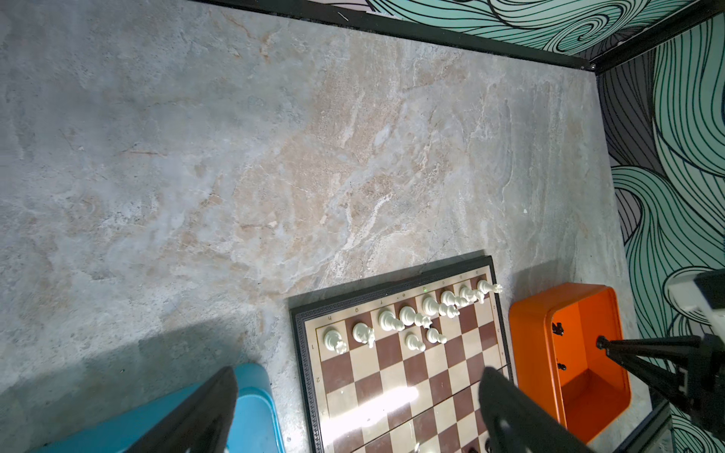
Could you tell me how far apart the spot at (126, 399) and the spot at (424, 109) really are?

The spot at (126, 399) and the spot at (424, 109) sit about 43.1 cm from each other.

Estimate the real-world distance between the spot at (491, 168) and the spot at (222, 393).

The estimated distance from the spot at (222, 393) to the spot at (491, 168) is 43.6 cm.

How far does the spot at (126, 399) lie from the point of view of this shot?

The z-distance from the camera to the spot at (126, 399) is 20.7 cm.

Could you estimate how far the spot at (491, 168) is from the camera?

From the lens, the spot at (491, 168) is about 40.5 cm away.

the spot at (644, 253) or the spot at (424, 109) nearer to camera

Out of the spot at (644, 253) and the spot at (424, 109), closest to the camera is the spot at (424, 109).

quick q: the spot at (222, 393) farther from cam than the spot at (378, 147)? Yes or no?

no

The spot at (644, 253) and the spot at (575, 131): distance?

The spot at (644, 253) and the spot at (575, 131) are 33.8 cm apart.

